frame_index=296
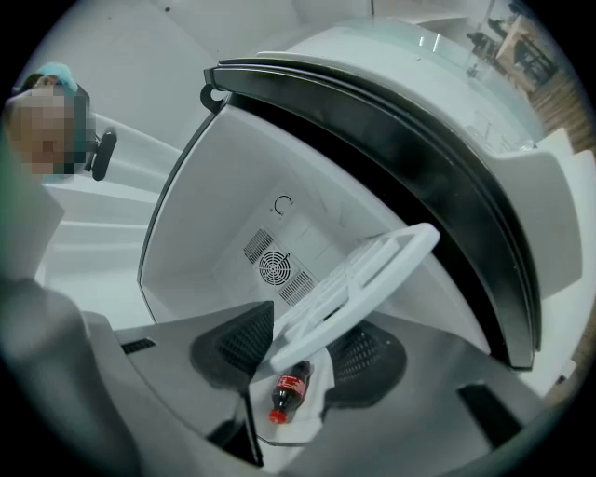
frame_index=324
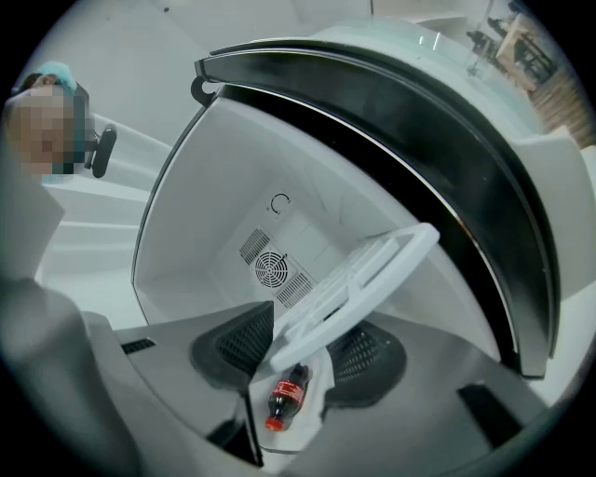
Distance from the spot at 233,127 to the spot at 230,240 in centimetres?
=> 25.5 cm
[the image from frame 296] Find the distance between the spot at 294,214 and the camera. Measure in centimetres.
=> 30.7 cm
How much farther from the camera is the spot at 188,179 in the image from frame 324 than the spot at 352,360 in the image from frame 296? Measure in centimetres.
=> 9.1 cm
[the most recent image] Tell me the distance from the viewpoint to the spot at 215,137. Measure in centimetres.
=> 14.6 cm
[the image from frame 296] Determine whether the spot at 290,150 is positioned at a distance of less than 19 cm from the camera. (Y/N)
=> Y
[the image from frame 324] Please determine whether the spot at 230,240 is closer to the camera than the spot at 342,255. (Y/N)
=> N
